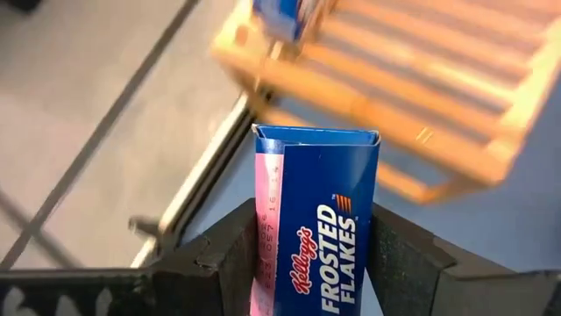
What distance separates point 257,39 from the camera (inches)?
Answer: 9.9 in
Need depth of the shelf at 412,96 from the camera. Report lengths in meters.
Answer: 0.208 m
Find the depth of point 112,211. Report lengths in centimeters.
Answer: 142.0 cm
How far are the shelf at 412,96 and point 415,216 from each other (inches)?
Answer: 7.5 in
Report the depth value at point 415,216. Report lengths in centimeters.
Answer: 34.4 cm
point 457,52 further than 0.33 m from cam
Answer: no
